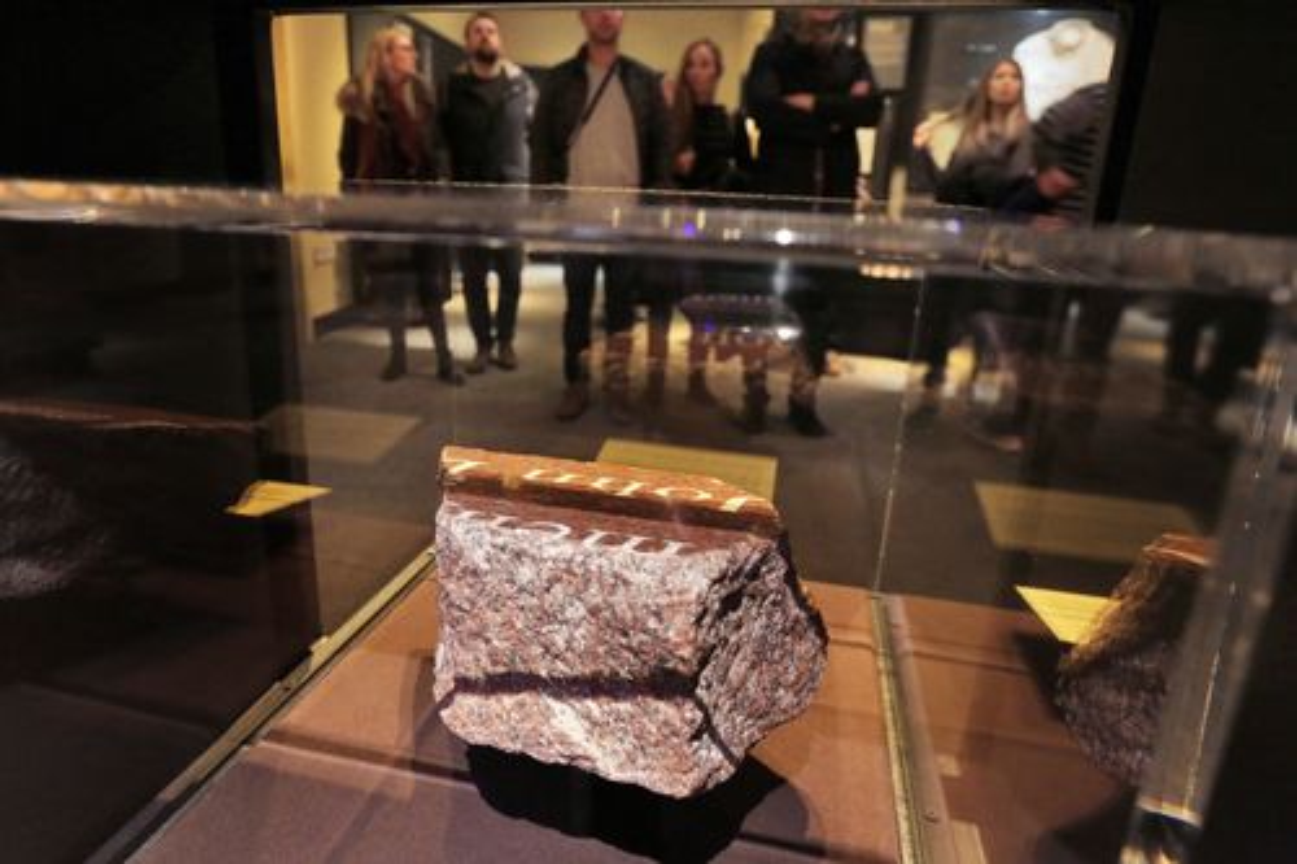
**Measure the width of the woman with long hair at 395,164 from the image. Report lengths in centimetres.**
~47.5 cm

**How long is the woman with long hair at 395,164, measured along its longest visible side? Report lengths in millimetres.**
~1660 mm

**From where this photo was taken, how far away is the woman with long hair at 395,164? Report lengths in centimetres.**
~471.6 cm

